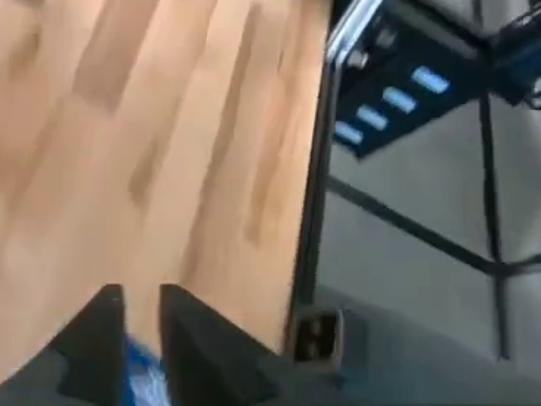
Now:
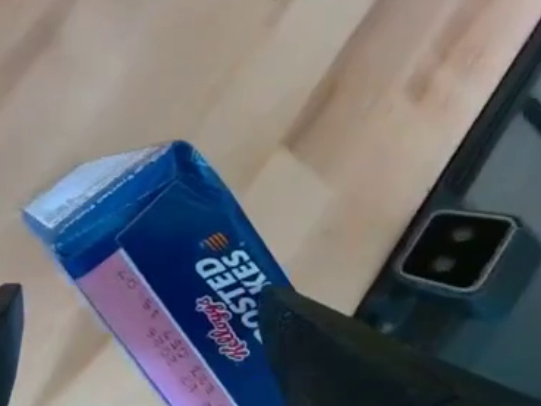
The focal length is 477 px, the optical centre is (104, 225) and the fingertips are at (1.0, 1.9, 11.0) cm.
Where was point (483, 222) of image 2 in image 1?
[324, 317]
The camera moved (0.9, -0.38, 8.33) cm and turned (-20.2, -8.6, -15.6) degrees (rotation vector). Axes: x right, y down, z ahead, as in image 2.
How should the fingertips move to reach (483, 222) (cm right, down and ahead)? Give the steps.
Same point in image 1: (324, 317)
Lens distortion: small
With the camera's turn undone = (324, 317) rotated by (20.2, 8.6, 15.6) degrees = (397, 219)
Parallax in x = 397 - 483 = -86 px
Pixels from centre = 397 - 104 = 293 px
Depth = (focal length · move right - pixels from centre · move ahead) / parallax = (477 · 0.9 - 293 · 8.33) / (-86) = (429.3 - 2440.69) / (-86) = -2011.39 / (-86) = 23.4 cm
Right of the camera ≈ 18.8 cm
Down from the camera ≈ -0.2 cm
From the fingertips = (right, down, depth) - fingertips = (18.8, -0.2, 23.4) - (1.0, 1.9, 11.0) = (17.8, -2.1, 12.4) cm
Between the fingers? no
